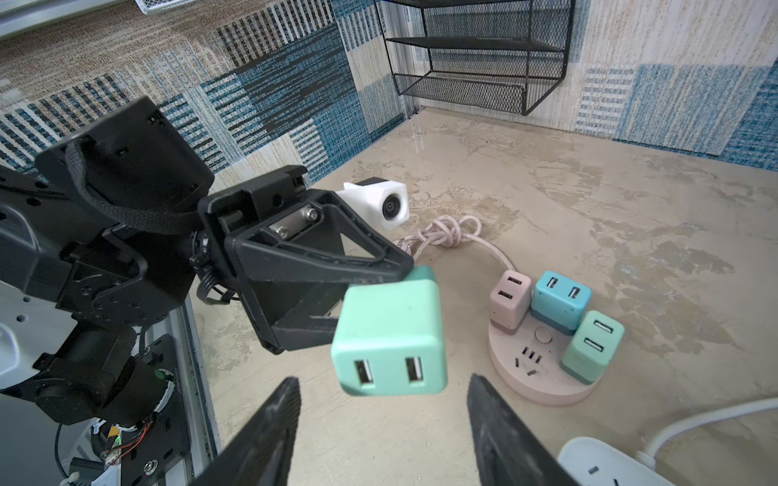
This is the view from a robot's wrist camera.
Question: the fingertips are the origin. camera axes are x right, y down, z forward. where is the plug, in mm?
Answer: [3, -19, -1]

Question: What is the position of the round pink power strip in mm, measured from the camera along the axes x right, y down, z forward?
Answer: [141, 116, 243]

